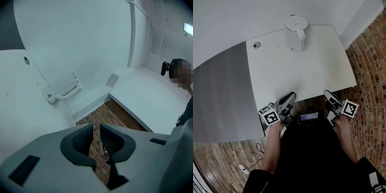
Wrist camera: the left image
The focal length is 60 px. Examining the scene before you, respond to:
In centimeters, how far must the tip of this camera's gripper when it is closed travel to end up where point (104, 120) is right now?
71.1

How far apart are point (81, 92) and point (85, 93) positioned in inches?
2.99

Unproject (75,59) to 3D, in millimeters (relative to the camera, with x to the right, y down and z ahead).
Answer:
(-185, -329, 433)

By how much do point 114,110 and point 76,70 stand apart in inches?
28.83

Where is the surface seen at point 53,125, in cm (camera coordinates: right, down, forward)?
(-22.3, 14.9, 23.1)

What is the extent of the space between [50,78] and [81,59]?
325 mm

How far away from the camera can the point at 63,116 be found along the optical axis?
417 millimetres

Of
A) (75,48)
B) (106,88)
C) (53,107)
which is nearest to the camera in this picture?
(53,107)

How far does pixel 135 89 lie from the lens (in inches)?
33.50

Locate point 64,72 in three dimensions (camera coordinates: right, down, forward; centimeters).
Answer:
(-28.4, -21.7, 44.5)

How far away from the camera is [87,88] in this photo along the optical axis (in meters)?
0.732

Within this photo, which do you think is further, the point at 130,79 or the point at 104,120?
the point at 130,79

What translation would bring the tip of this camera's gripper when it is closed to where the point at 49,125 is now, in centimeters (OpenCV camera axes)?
(-22.8, 8.8, 9.7)

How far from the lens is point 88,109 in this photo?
79.7cm

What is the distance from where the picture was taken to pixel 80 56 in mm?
442

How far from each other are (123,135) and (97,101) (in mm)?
762

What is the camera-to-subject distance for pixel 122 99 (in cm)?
77.1

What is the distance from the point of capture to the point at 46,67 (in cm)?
32.4

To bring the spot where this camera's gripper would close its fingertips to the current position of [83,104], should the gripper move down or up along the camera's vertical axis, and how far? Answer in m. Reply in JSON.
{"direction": "down", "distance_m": 0.050}

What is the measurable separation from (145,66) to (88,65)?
1844 millimetres

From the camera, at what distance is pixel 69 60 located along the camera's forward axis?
0.407 metres

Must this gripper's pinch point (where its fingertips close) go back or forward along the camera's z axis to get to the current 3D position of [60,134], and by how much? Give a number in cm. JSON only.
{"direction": "back", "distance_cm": 5.0}

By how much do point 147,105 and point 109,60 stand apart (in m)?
0.811

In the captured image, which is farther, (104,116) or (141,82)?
(141,82)

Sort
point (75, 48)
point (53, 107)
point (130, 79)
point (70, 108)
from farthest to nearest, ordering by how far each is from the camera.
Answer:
1. point (130, 79)
2. point (70, 108)
3. point (75, 48)
4. point (53, 107)

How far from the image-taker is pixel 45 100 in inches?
10.66

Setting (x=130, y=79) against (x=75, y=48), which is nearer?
(x=75, y=48)
